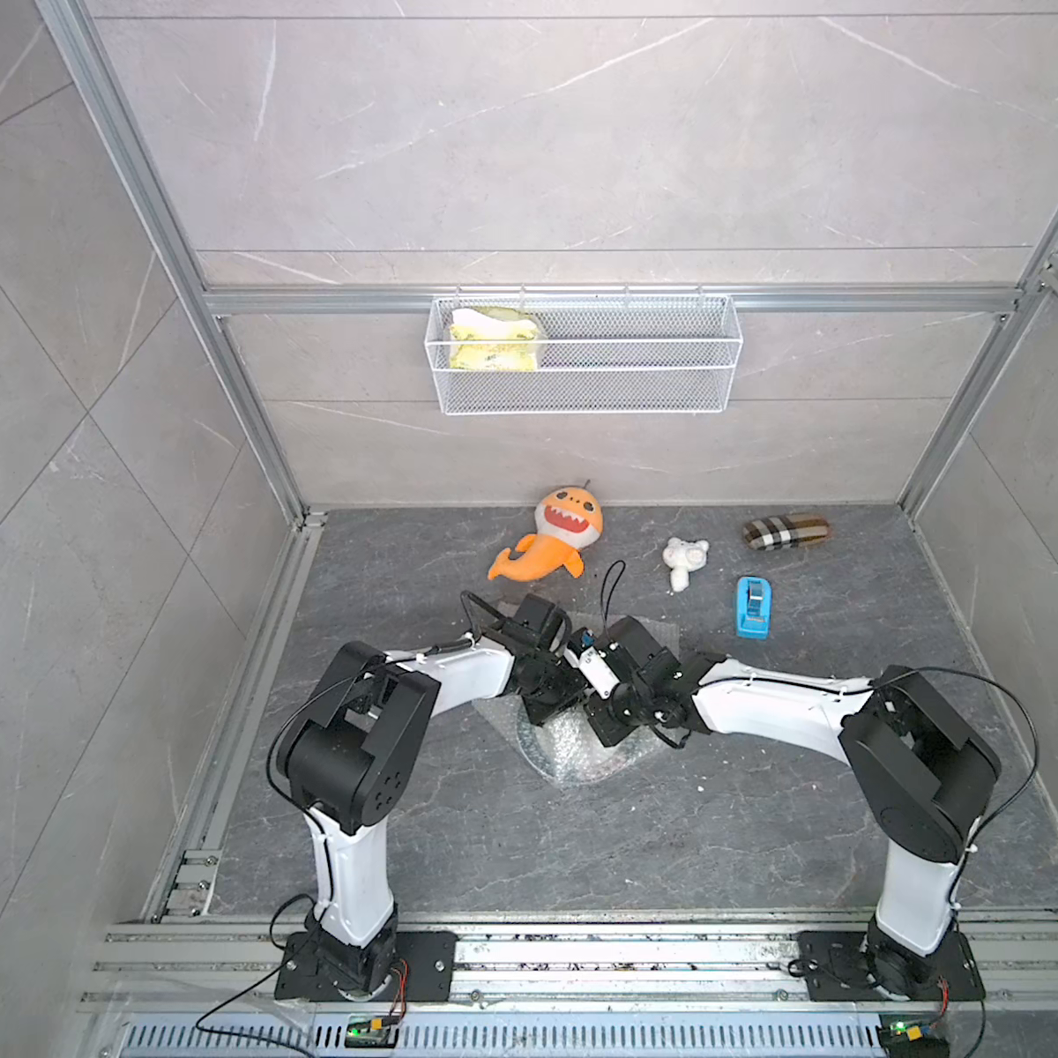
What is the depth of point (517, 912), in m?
0.80
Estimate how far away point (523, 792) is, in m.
0.89
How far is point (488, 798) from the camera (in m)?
0.89
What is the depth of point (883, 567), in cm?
114.4
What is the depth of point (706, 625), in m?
1.06
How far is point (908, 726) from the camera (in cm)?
55.1
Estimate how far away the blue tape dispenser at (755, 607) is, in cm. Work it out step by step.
Physical span ≈ 10.9 cm
Opposite edges: (755, 574), (755, 640)
Span in the image = 640 - 574 = 66 px
Focal length ≈ 640 px
Depth = focal length · physical span / span in the image = 640 · 10.9 / 66 = 105.7 cm
